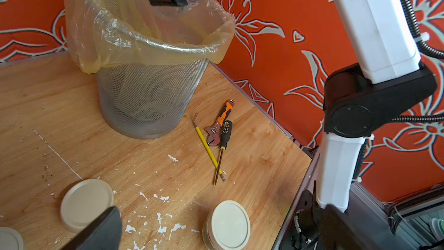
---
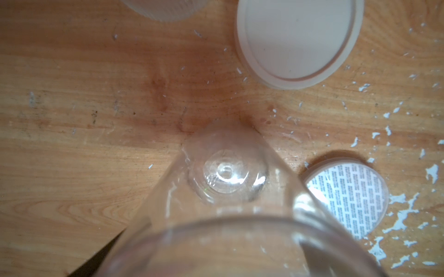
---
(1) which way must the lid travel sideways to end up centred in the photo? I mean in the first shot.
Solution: right
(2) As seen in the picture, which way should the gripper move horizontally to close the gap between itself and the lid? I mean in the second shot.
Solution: right
